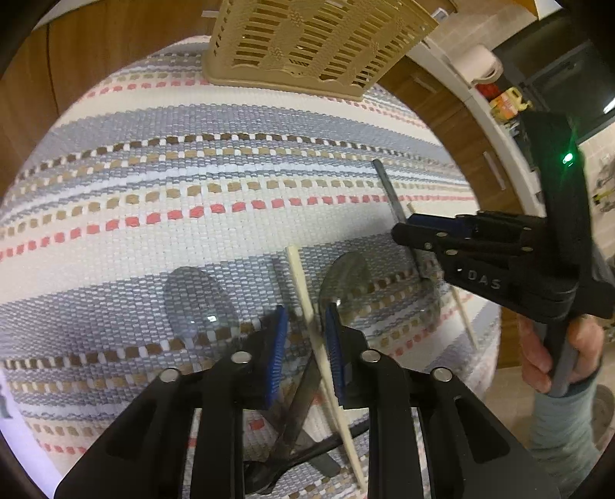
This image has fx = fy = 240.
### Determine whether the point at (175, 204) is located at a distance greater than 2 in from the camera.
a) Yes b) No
a

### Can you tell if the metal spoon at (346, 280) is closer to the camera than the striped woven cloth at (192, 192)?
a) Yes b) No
b

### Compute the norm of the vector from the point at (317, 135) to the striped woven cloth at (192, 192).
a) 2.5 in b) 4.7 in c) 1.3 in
b

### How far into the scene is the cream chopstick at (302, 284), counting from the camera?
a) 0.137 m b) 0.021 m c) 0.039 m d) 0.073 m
a

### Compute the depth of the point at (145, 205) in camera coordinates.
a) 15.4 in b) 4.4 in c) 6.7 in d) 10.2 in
b

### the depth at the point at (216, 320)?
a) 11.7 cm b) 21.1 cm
a

